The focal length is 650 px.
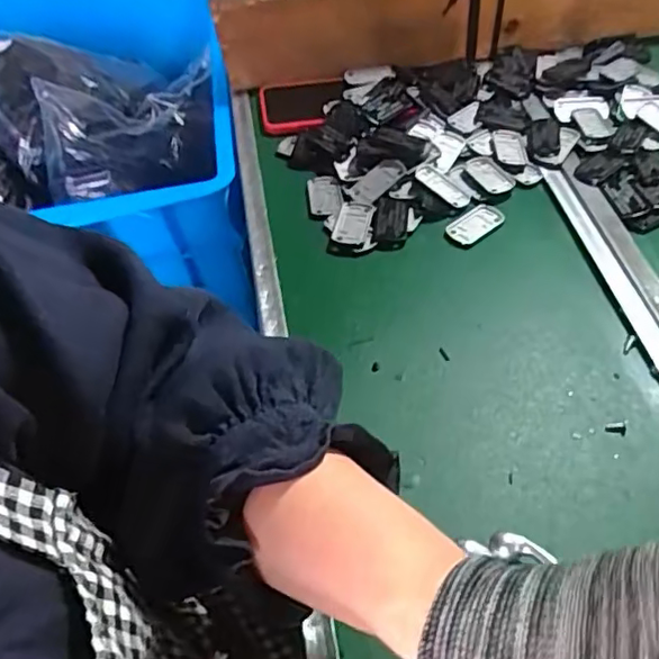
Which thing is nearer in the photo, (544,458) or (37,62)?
(544,458)

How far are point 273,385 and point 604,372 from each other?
25.3 cm

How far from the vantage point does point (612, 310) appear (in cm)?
45.6

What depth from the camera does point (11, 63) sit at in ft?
2.786

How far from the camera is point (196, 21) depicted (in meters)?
0.935

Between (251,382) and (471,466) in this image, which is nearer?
(251,382)

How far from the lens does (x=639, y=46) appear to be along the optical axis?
67.9 cm

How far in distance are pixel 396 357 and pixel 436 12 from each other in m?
0.402

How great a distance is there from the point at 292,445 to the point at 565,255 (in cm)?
32.9

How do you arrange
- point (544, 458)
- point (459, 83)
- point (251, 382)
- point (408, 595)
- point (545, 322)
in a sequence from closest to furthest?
point (408, 595) < point (251, 382) < point (544, 458) < point (545, 322) < point (459, 83)

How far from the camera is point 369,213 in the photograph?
55.6 centimetres

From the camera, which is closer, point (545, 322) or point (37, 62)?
point (545, 322)

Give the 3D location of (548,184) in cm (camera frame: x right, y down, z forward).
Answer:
(19.8, -12.9, 56.5)

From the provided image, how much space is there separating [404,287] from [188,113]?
0.468 meters

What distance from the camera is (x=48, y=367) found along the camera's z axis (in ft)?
0.825

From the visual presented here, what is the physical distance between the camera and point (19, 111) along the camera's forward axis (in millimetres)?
839

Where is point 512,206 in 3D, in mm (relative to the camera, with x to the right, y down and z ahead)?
(162, -107, 555)

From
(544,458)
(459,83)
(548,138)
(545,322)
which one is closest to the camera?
(544,458)

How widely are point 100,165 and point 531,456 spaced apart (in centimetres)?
58.4

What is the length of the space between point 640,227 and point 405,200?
0.200m

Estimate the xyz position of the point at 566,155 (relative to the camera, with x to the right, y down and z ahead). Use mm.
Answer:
(217, -158, 572)

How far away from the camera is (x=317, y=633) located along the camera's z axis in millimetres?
347

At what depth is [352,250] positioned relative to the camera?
0.534 m
